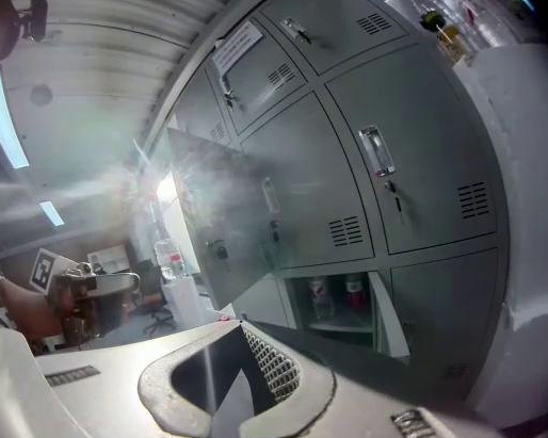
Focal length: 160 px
Give me the range from the camera to the spot at pixel column 165, row 242. Reply in plain English.
Around 143.9 centimetres.
Work out how far the spot at pixel column 389, row 315 is from the camera's viewpoint. Reply in plain English.
Roughly 18.7 centimetres from the viewpoint.
Give me the range from the camera to the spot at pixel column 318, row 143. Reply in plain English.
Looks like 38.0 centimetres.
Give an estimate of the distance between the spot at pixel column 318, row 143 and the spot at pixel column 260, row 171. Reply in plain English.
18.0 centimetres
